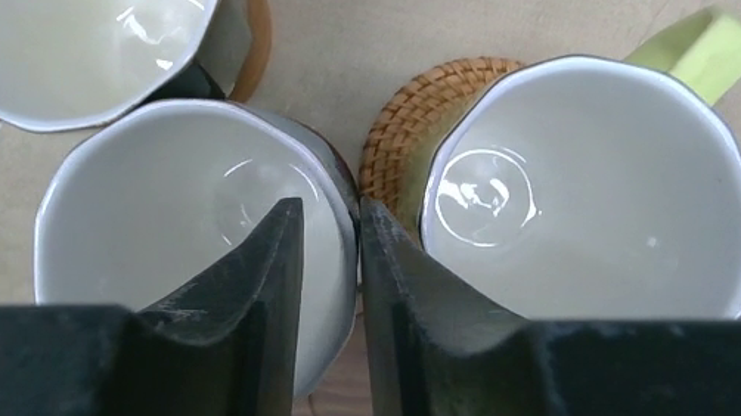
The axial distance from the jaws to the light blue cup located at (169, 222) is 1.0cm.
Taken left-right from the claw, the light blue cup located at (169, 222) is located 4.8cm to the left.
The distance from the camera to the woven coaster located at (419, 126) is 25.5cm.
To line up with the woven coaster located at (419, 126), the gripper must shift right.
